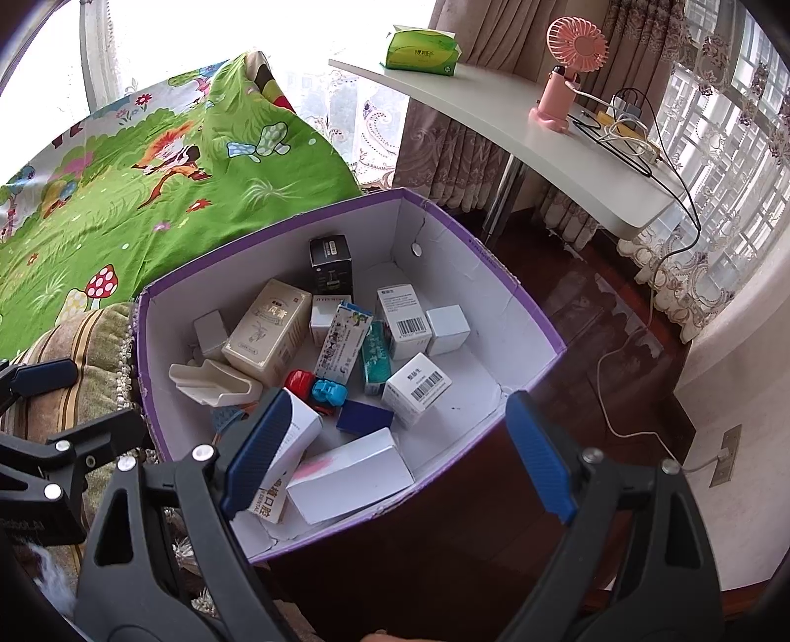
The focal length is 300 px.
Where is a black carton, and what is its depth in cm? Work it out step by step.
Location: (330, 257)
Edge pixels: (329, 236), (333, 294)
Span in pixels = √((333 - 329)² + (294 - 236)²) = 58 px
Real span ≈ 6.0 cm
Depth = focal length · real span / span in pixels = 300 · 6.0 / 58 = 31.0 cm
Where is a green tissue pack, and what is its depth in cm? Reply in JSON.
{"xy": [413, 50], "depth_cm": 39.4}
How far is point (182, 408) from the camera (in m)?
0.204
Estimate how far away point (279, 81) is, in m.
0.570
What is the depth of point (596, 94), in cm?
77.7
